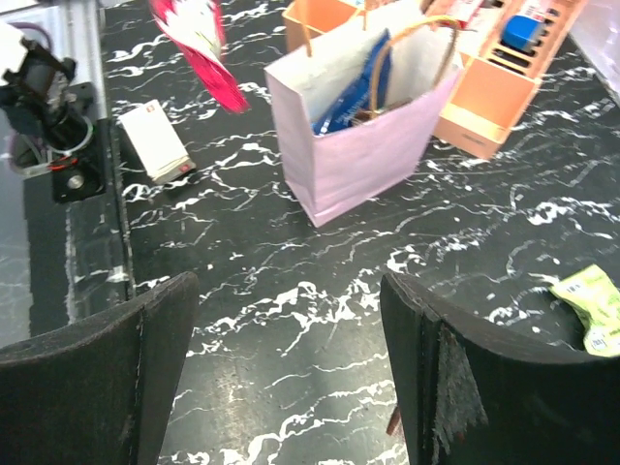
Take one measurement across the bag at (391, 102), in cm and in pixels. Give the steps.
True size ≈ 17.7 cm
Edges: (278, 138), (456, 83)
Apparent size = √((456 - 278)² + (138 - 83)²) = 186 px
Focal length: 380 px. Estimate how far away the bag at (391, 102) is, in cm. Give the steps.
Depth = focal length × true size / apparent size = 380 × 17.7 / 186 = 36.2 cm
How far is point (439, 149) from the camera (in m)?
0.519
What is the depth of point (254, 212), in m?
0.497
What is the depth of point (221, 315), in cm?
45.3
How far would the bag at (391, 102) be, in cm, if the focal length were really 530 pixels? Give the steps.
Depth = focal length × true size / apparent size = 530 × 17.7 / 186 = 50.4 cm
